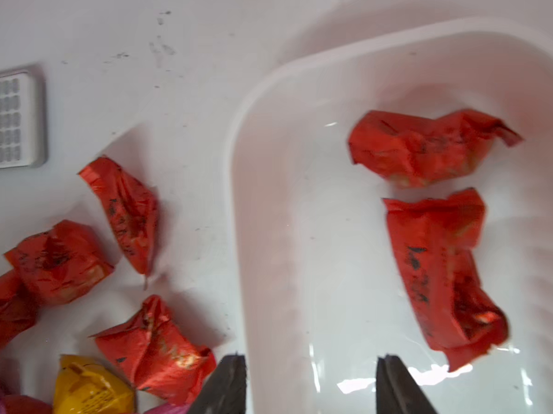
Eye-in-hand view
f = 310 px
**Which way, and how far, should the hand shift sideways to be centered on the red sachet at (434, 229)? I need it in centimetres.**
right by 6.2 centimeters

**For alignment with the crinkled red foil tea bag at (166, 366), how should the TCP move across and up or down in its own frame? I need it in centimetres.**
left by 10.9 centimeters, down by 10.9 centimeters

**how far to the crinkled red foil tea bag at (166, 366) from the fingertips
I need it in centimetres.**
roughly 17.5 centimeters

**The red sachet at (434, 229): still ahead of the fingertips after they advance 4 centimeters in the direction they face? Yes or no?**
yes

